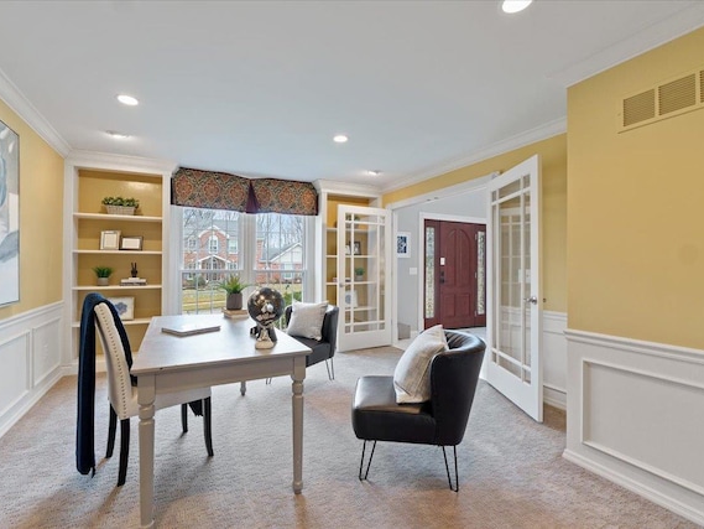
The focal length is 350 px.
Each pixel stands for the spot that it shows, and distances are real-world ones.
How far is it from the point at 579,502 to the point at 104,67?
3.64 m

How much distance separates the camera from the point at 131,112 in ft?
8.70

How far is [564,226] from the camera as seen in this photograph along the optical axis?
300cm

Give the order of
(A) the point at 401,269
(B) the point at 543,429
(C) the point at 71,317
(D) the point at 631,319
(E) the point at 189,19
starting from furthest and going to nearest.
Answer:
(A) the point at 401,269 > (C) the point at 71,317 > (B) the point at 543,429 > (D) the point at 631,319 > (E) the point at 189,19

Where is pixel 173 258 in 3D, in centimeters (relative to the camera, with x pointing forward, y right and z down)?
(419, -222, -8)

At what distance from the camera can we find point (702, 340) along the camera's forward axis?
1.74 meters

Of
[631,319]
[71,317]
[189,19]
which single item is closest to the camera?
[189,19]

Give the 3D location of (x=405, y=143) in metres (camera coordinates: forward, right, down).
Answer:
(3.44, 0.52, -1.20)

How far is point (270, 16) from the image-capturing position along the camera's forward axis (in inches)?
65.4

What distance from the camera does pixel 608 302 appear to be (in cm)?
208

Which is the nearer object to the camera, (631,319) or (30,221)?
(631,319)

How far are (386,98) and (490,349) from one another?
2.56 meters

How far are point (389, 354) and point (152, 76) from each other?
154 inches

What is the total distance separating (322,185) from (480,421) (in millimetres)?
3451

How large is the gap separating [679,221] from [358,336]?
12.2 ft

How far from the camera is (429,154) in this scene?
12.5ft

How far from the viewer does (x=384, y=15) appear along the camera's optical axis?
1.67 m

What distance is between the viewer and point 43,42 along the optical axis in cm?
181

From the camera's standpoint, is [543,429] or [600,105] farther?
[543,429]

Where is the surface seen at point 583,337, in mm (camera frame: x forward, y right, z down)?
(2184, 1404, 446)

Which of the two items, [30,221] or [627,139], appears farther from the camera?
[30,221]

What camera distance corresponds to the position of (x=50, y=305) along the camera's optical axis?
3143 mm

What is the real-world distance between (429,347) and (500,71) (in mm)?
1752
